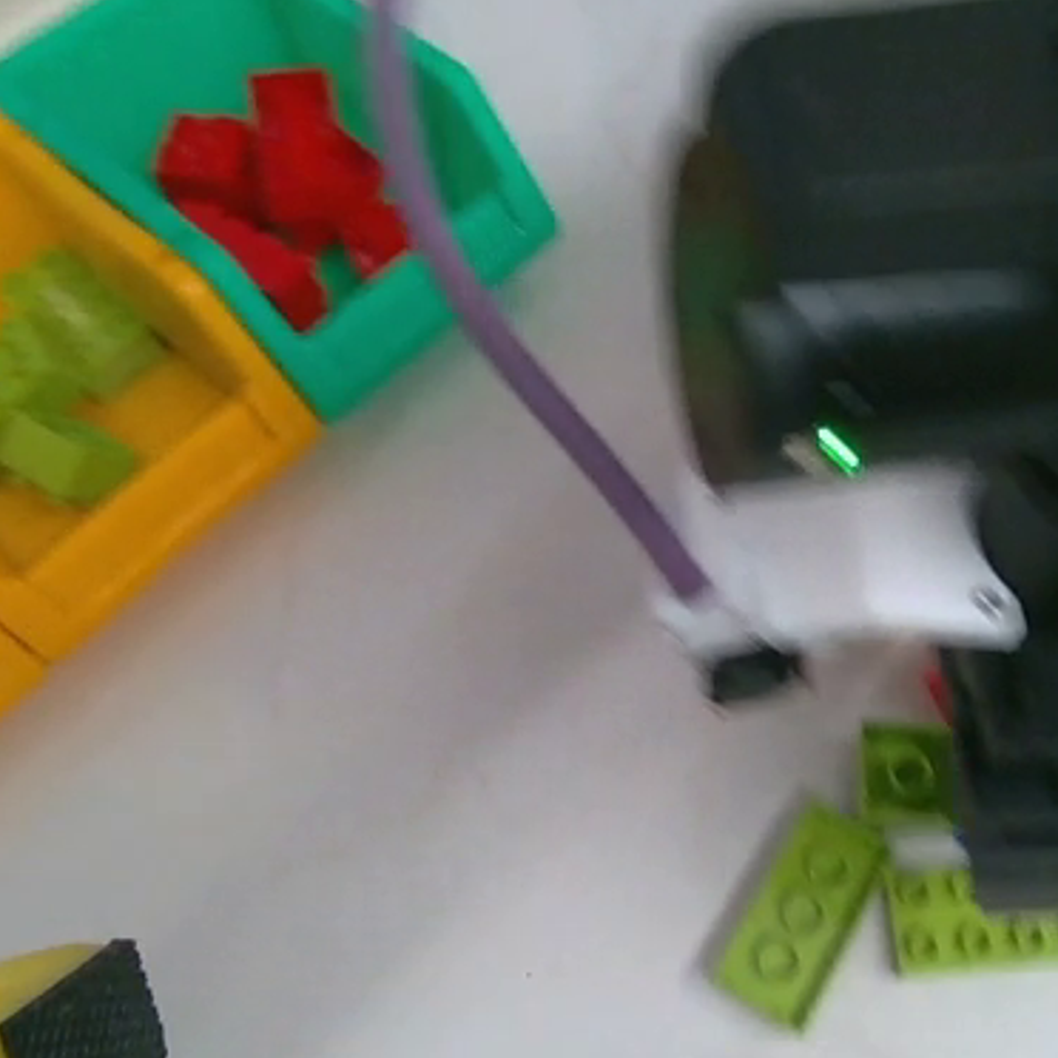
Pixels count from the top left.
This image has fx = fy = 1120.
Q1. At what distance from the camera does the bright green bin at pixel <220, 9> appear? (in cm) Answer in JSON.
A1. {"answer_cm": 44.6}

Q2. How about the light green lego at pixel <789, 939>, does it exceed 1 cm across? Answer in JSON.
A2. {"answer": true}

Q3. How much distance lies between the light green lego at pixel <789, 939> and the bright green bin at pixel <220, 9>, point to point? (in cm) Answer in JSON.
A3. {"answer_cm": 41.7}

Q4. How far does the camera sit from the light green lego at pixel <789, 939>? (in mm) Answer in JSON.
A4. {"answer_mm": 337}

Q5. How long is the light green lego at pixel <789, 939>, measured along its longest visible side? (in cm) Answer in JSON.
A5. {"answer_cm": 6.5}

